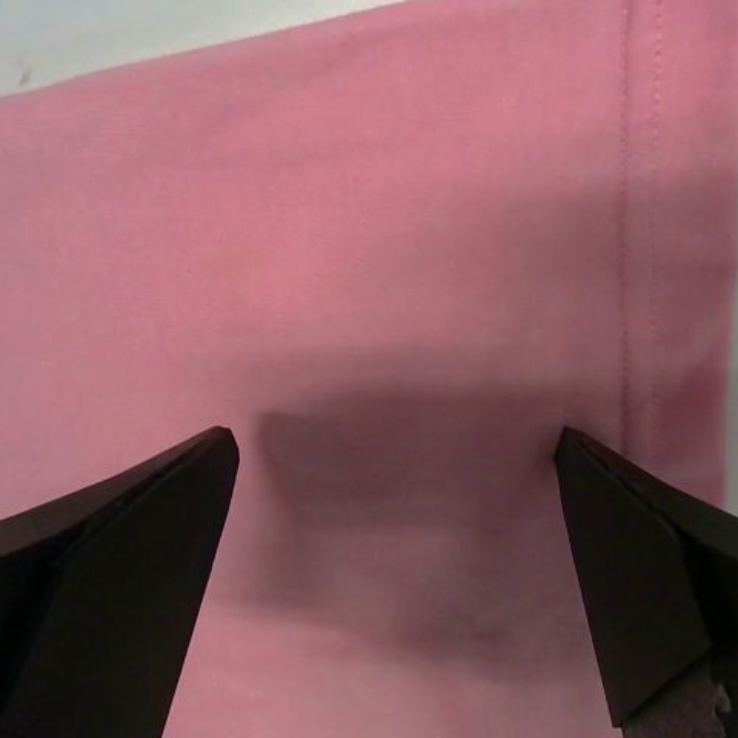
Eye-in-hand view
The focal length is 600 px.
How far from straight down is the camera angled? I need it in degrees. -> about 22°
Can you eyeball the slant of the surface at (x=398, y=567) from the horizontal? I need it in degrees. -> about 1°
